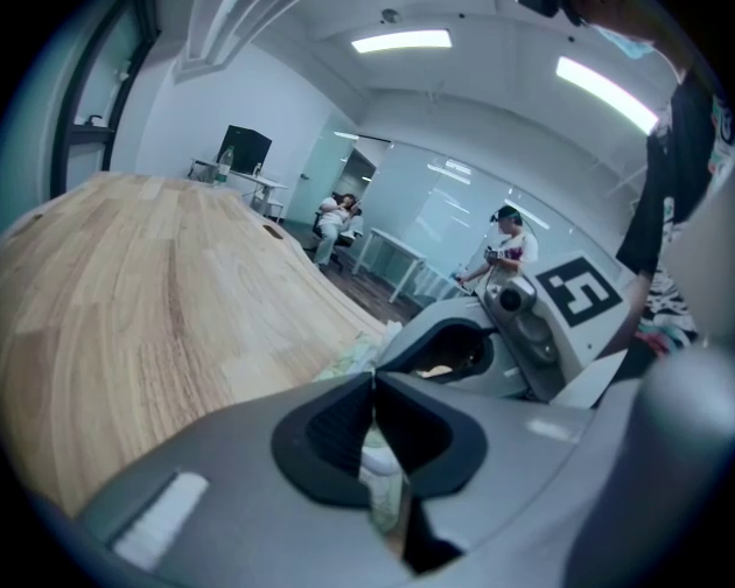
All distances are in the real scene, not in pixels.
Straight-line distance, point (342, 226) to point (238, 348): 2.5 metres.
Straight-line distance, point (394, 125) to point (417, 260): 3.0 metres.
Straight-line distance, point (440, 210) to point (450, 141): 1.3 metres.
Seen from the camera, point (348, 194) lies at a depth of 2.6 metres.
Between point (394, 125) and point (238, 348), the more distant from the lens is point (394, 125).
Relative to the camera, point (440, 210) sits at a depth of 2.6 metres.
The distance between the lens and point (417, 260) is 2.3 metres.
From where the picture was taken, point (342, 226) is about 2.4 metres away.
